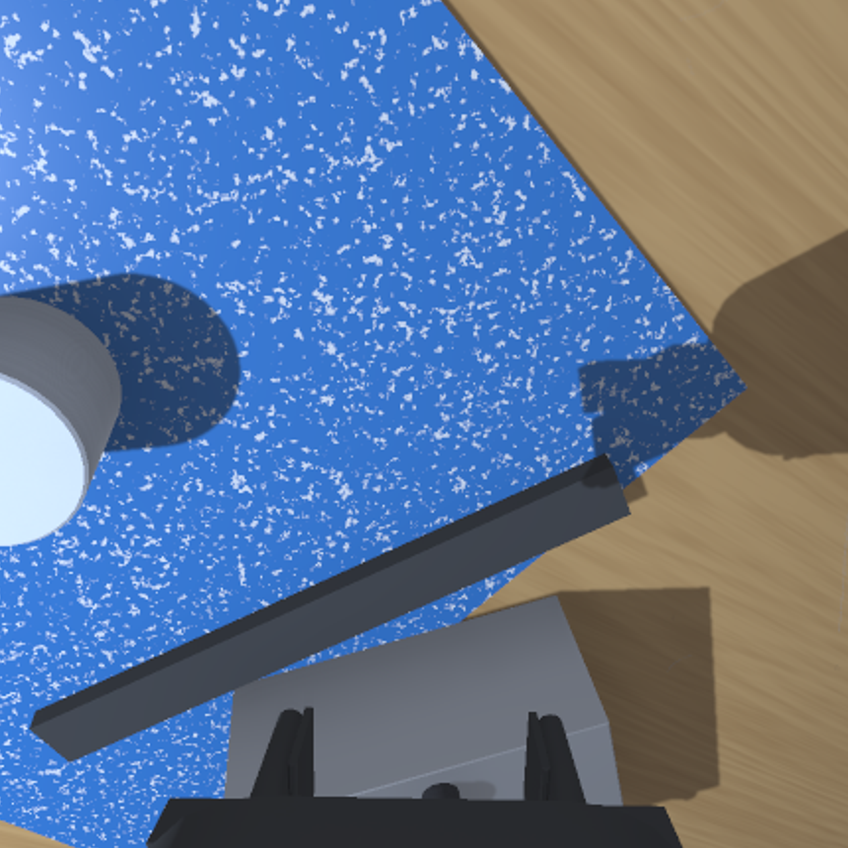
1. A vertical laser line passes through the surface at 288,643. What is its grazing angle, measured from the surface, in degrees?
90
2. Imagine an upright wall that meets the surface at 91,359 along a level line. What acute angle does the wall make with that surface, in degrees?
0
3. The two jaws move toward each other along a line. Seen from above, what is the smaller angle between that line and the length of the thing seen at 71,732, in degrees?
26
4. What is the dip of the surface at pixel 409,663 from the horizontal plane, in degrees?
90
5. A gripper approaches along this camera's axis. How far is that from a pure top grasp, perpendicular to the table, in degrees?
29
